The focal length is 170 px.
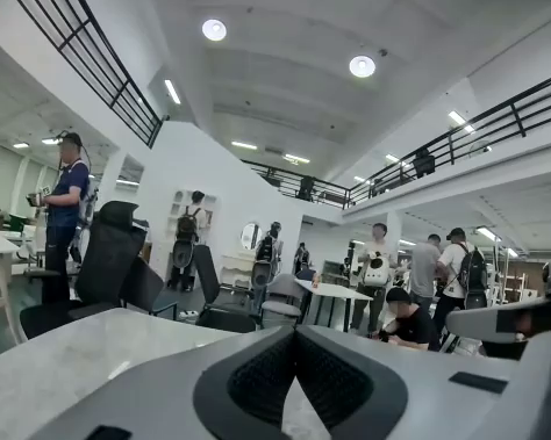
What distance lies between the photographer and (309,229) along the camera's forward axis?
5865 millimetres

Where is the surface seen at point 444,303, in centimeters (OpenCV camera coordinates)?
(199.1, 94.6, 136.9)

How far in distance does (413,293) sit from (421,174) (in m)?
2.534

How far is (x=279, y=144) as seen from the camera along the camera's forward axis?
742.4 centimetres

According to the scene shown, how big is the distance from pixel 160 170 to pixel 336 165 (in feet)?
20.070

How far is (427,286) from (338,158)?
19.803 feet

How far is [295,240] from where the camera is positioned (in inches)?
147.53

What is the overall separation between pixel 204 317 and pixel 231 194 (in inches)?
119.47

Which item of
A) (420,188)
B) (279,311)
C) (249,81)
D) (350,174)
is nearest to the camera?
(279,311)

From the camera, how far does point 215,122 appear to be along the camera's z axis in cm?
687.4

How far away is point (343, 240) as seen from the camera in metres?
5.837

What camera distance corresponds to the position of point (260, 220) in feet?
12.150

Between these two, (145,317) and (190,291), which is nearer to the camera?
(145,317)

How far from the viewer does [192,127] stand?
13.155 feet

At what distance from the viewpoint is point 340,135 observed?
6.070 meters

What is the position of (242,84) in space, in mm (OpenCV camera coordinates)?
(-1140, -4404, 5034)

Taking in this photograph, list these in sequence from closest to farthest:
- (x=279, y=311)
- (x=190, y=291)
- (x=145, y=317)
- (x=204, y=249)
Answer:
1. (x=145, y=317)
2. (x=204, y=249)
3. (x=279, y=311)
4. (x=190, y=291)

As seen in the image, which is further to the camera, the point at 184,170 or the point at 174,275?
the point at 184,170

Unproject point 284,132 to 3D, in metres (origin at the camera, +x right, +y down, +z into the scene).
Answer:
(0.297, -3.501, 6.755)

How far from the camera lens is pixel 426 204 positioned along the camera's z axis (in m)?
2.418

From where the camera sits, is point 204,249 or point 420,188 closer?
point 204,249

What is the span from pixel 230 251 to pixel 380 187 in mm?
4021

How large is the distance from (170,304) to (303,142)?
23.447ft
